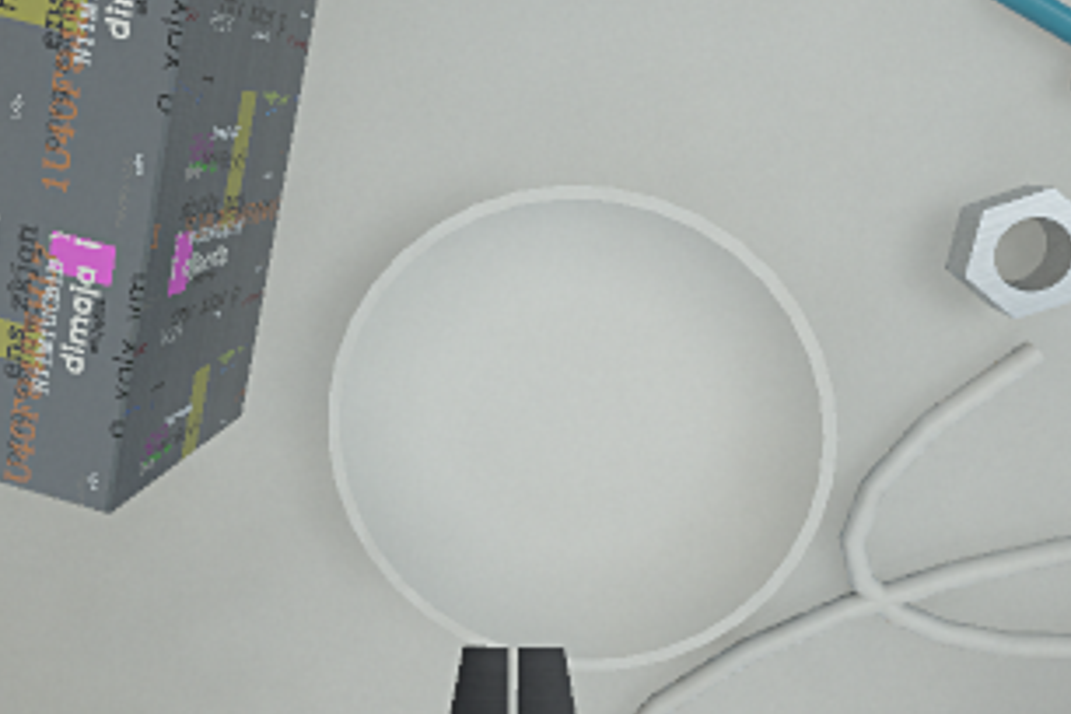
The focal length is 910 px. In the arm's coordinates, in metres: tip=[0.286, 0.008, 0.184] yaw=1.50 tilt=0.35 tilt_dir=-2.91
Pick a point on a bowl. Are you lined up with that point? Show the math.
Bowl: pixel (582, 425)
Spot straight below the gripper: (561, 432)
Error right in the picture ~ 0.006 m
Error up in the picture ~ 0.002 m
Picture right, in the arm's axes = (cos(yaw), sin(yaw)) = (cos(1.50), sin(1.50)) = (0.071, 0.997)
Picture up, in the arm's axes = (-sin(yaw), cos(yaw)) = (-0.997, 0.071)
Move = error right * picture right + error up * picture up = 0.006 * (0.071, 0.997) + 0.002 * (-0.997, 0.071) = (-0.002, 0.006) m
Goal = tip + move = (0.286, 0.008) + (-0.002, 0.006) = (0.284, 0.014) m
Length of the move = sqrt((-0.002)**2 + 0.006**2) = 0.006 m
Lined up (within 0.02 m)? 0.006 < 0.02, so yes
